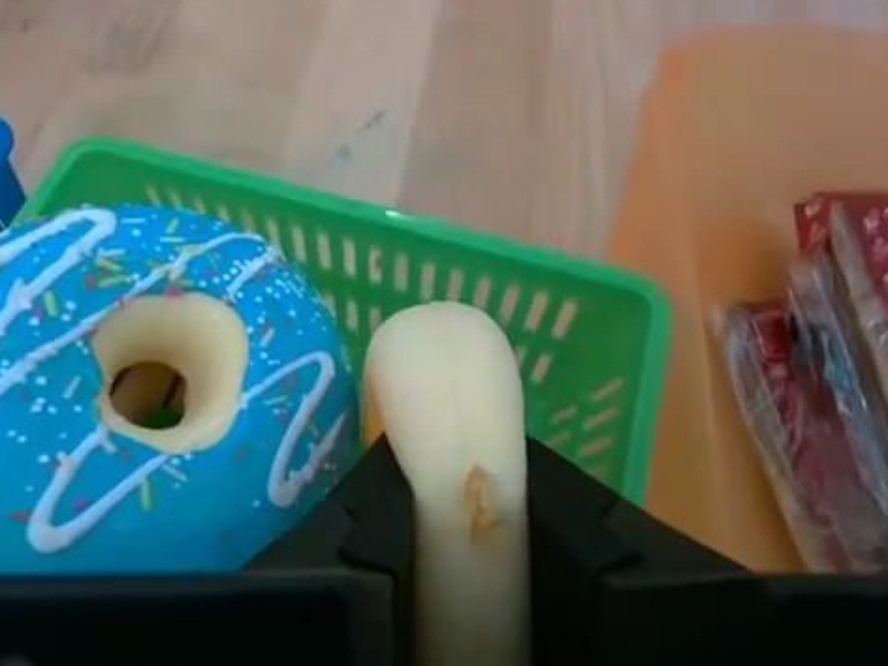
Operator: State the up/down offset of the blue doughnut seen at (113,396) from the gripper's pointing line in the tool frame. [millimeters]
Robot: 7 mm up
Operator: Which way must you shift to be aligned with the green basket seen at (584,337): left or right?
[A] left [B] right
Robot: [B]
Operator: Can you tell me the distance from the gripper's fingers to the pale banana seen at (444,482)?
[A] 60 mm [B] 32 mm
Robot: [B]
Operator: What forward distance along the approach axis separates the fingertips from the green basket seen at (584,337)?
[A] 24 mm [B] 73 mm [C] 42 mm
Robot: [C]
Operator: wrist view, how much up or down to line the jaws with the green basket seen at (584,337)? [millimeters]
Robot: 4 mm up
